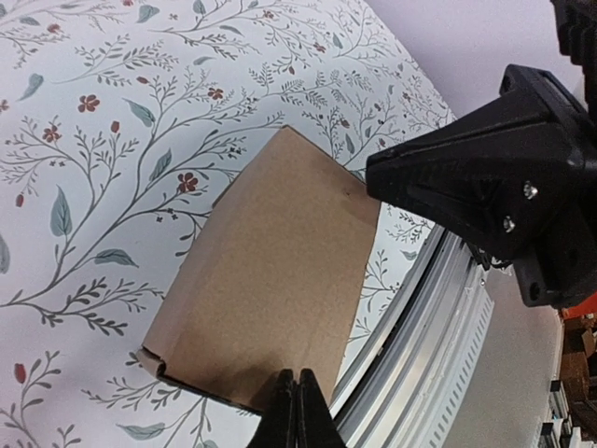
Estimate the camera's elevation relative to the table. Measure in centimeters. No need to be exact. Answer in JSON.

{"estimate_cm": 20}

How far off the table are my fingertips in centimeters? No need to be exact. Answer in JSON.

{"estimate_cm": 11}

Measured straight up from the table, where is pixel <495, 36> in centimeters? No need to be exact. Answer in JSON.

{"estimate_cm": 15}

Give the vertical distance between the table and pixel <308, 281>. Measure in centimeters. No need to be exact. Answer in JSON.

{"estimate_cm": 10}

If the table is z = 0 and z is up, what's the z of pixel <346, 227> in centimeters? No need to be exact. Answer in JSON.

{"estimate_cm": 11}

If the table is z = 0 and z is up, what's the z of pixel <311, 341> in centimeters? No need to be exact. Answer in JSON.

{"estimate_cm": 10}

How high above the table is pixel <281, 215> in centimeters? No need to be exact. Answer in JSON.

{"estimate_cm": 10}

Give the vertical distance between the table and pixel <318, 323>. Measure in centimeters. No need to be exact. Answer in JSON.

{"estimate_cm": 10}

